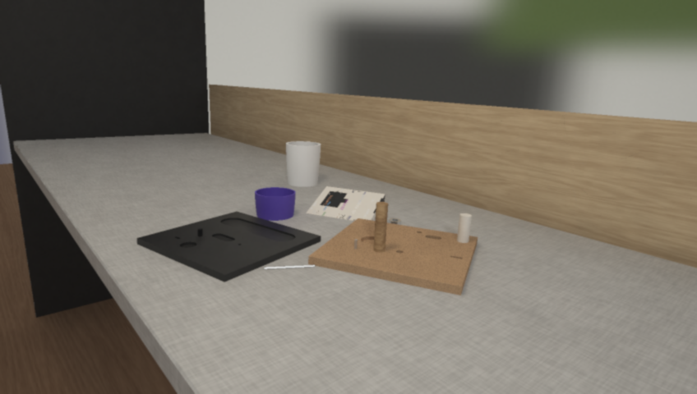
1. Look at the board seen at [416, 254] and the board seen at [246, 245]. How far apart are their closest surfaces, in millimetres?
approximately 21 mm
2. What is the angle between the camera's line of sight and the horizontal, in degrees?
approximately 15 deg
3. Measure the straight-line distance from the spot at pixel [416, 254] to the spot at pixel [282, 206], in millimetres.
approximately 257 mm
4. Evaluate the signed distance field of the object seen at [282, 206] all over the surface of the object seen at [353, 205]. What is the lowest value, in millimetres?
approximately 23 mm
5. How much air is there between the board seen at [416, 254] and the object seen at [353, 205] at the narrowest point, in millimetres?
approximately 18 mm
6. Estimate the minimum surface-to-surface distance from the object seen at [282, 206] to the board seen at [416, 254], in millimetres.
approximately 113 mm
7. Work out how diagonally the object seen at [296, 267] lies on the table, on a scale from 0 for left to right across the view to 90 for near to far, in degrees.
approximately 12 deg
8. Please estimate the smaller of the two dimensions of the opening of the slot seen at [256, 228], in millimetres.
approximately 36 mm
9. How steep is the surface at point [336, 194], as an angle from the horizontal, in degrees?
approximately 19 deg
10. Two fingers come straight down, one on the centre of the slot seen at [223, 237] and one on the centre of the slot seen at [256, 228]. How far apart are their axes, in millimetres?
approximately 58 mm
